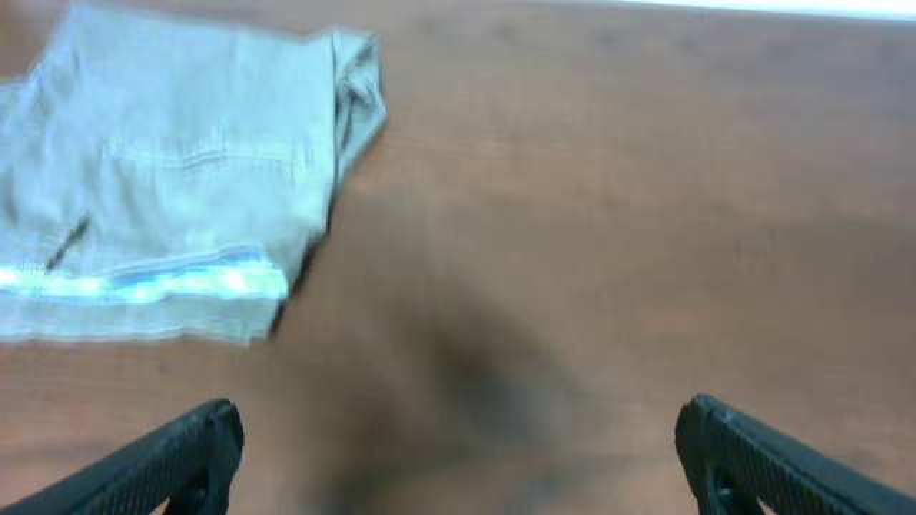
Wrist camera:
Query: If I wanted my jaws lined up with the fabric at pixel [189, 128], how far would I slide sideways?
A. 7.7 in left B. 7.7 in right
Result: A.
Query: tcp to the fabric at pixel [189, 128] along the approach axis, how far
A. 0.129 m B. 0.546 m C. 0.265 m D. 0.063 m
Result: C.
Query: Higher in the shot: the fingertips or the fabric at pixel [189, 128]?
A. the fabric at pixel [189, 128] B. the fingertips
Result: A.
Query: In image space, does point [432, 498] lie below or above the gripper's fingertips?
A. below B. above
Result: A.
